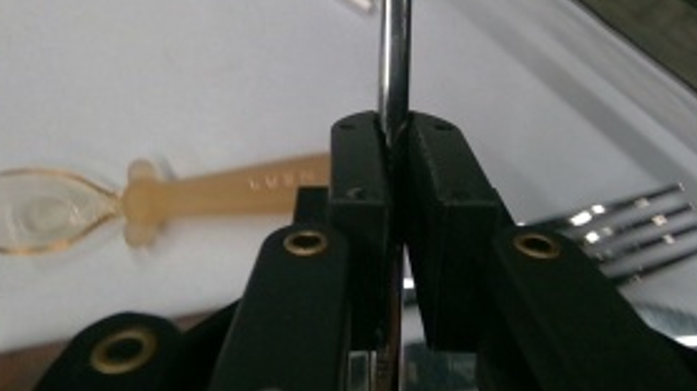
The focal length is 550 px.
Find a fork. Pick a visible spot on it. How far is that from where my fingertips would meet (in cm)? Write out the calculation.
Where the fingertips would meet: pixel (378, 147), depth: about 11.2 cm
Fork: pixel (635, 234), depth: about 15.0 cm
Ahead = object depth - fingertip depth = 15.0 - 11.2 = 3.8 cm
Right of the fingertips: about 7.4 cm
Down from the fingertips: about 2.6 cm
Straight-line distance = sqrt(ahead^2 + right^2 + down^2) = sqrt(3.8^2 + 7.4^2 + 2.6^2) = 8.7 cm
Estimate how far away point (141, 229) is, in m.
0.169
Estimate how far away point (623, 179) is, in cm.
15.8
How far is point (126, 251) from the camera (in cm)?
17.2
